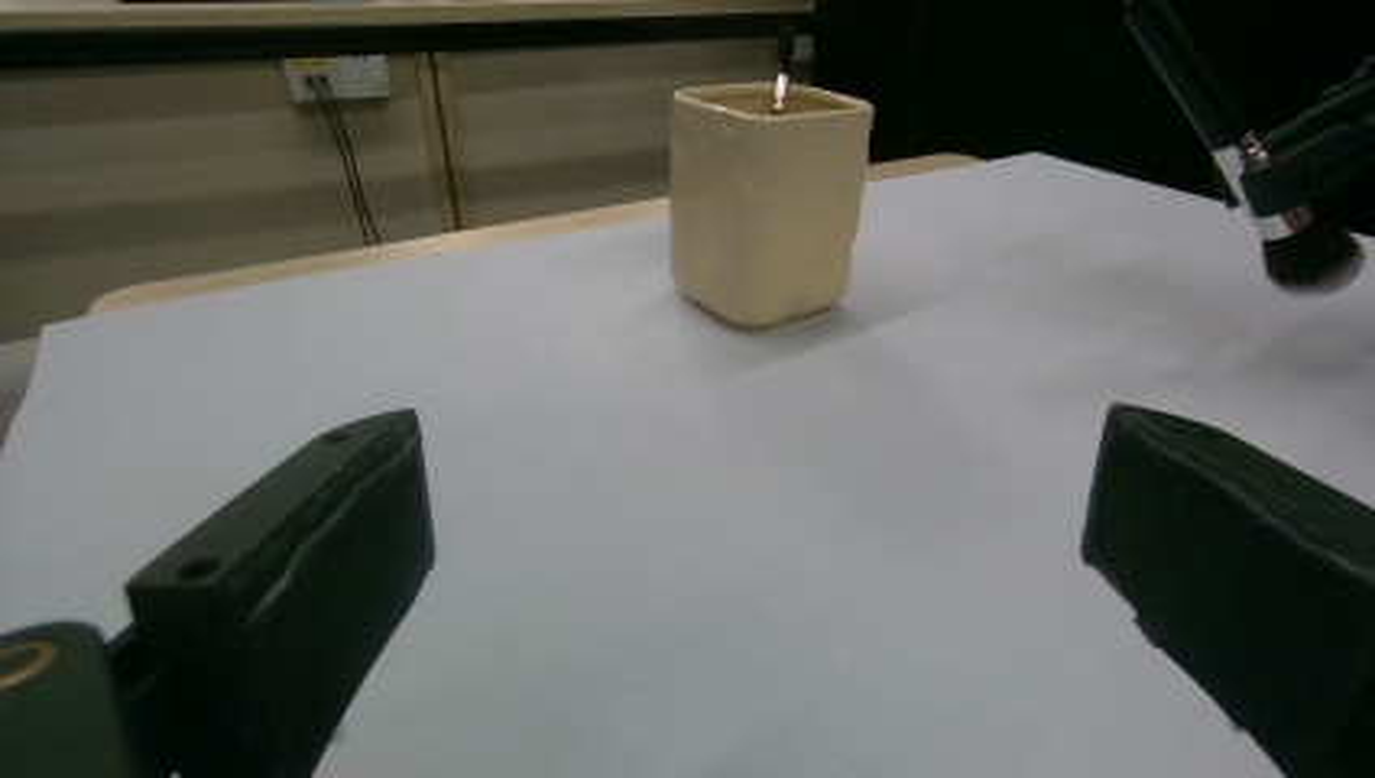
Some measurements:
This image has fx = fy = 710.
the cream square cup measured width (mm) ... 96
